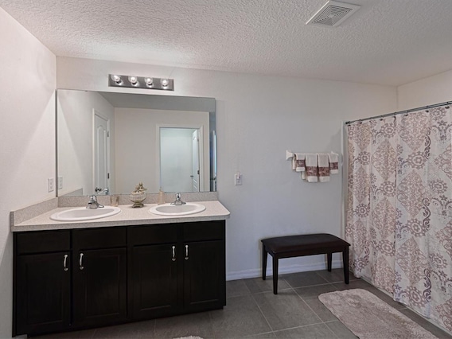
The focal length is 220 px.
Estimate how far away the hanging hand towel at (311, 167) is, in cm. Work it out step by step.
Edges: (311, 153), (311, 182)
Physical size: about 34.6 cm
Size in the image = 182 - 153 = 29 px
Distance from the camera = focal length * physical size / size in the image = 220 * 34.6 / 29 = 262.5 cm
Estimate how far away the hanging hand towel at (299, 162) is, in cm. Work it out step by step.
Edges: (299, 153), (299, 171)
Physical size: about 22.5 cm
Size in the image = 171 - 153 = 18 px
Distance from the camera = focal length * physical size / size in the image = 220 * 22.5 / 18 = 275.0 cm
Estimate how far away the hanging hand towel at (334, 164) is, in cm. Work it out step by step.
Edges: (333, 152), (335, 174)
Physical size: about 27.0 cm
Size in the image = sqrt((335 - 333)^2 + (174 - 152)^2) = 22 px
Distance from the camera = focal length * physical size / size in the image = 220 * 27.0 / 22 = 270.0 cm
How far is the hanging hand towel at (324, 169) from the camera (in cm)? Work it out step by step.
Edges: (323, 153), (324, 182)
Physical size: about 34.7 cm
Size in the image = sqrt((324 - 323)^2 + (182 - 153)^2) = 29 px
Distance from the camera = focal length * physical size / size in the image = 220 * 34.7 / 29 = 263.2 cm
